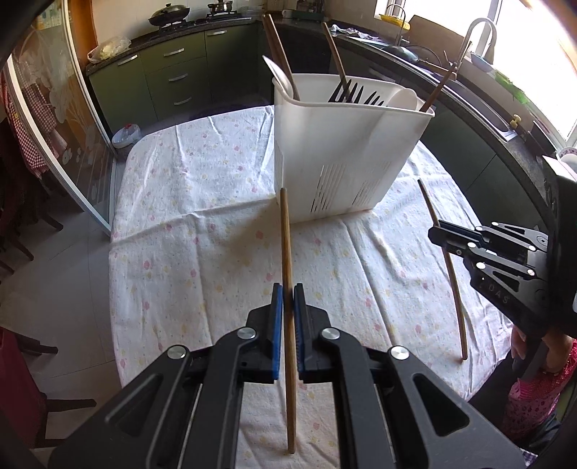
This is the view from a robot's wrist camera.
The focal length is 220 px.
The camera's distance to the white slotted utensil holder @ (343, 143) comes out to 165 millimetres.
The distance between the lens and the white cloth @ (186, 223) is 257 millimetres.
Depth-wise, of the spot at pixel (237, 103) and the spot at pixel (252, 362), the nearer is the spot at pixel (252, 362).
From the lens, the wooden chopstick @ (286, 245) is about 138 millimetres away.
The image puts the white spoon @ (280, 77) at a depth of 131 millimetres.
The camera's distance to the spot at pixel (181, 68) comes out to 1131 millimetres.
The depth of the spot at pixel (302, 404) is 169 millimetres.
